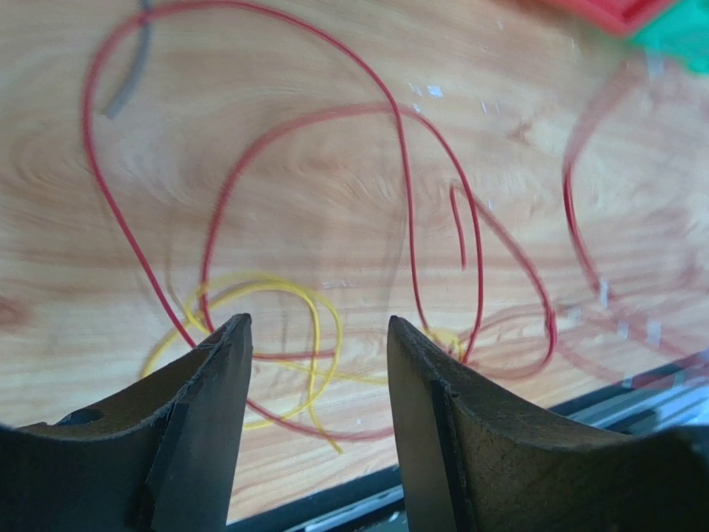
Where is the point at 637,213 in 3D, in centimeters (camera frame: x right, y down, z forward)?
(23.1, -4.3, 40.7)

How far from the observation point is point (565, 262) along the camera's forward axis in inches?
13.96

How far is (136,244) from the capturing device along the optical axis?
6.37 inches

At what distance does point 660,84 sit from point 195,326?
1.239ft

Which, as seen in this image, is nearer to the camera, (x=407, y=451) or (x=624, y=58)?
(x=407, y=451)

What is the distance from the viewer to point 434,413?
0.284 ft

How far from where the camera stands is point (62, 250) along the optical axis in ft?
0.485

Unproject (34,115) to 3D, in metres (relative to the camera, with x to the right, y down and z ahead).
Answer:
(-0.094, -0.044, 0.134)

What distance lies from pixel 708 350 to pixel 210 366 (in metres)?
0.747

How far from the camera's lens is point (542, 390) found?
0.388 meters

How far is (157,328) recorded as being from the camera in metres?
0.175

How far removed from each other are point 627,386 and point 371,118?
0.442m

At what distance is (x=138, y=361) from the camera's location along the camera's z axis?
0.569ft

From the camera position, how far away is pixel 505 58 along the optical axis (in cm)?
25.5

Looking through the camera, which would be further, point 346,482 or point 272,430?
point 346,482

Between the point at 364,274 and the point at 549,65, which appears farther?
the point at 549,65

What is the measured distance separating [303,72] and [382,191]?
67 mm
